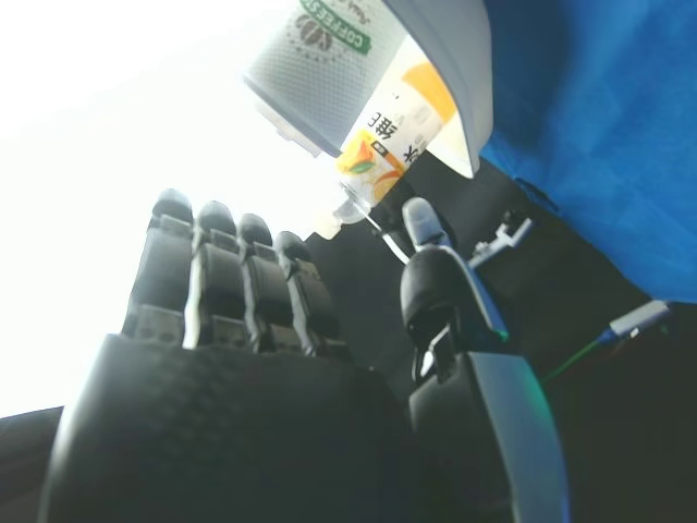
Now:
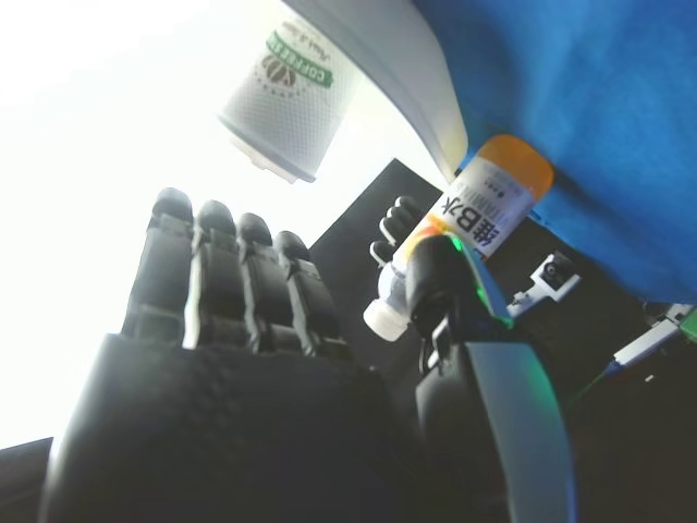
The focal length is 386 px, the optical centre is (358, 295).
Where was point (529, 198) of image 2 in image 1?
moved
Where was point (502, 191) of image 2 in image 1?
moved
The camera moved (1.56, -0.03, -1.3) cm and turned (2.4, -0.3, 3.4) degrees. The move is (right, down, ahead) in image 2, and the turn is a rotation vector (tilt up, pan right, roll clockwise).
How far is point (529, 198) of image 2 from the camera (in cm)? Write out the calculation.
In image 1: it moved, so can't triangulate
Depth by eye ~ 29.5 cm
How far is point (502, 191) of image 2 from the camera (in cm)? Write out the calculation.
In image 1: it moved, so can't triangulate
Depth by eye ~ 28.5 cm
